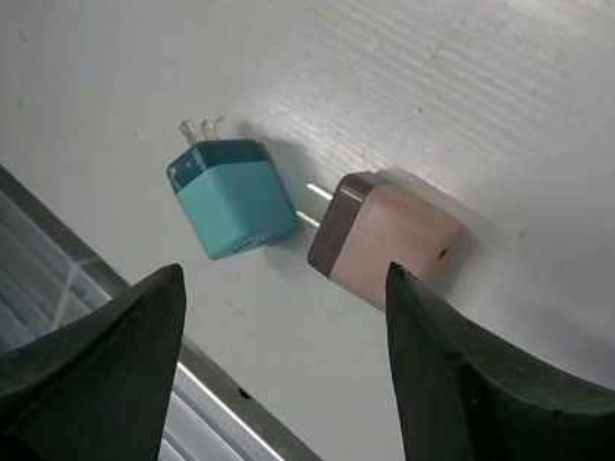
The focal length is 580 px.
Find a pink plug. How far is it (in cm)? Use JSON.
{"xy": [386, 246], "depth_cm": 20.7}
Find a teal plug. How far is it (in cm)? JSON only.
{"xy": [232, 197], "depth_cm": 22.9}
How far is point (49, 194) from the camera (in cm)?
35.1
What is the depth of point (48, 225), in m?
0.355
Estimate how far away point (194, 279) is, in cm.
29.3
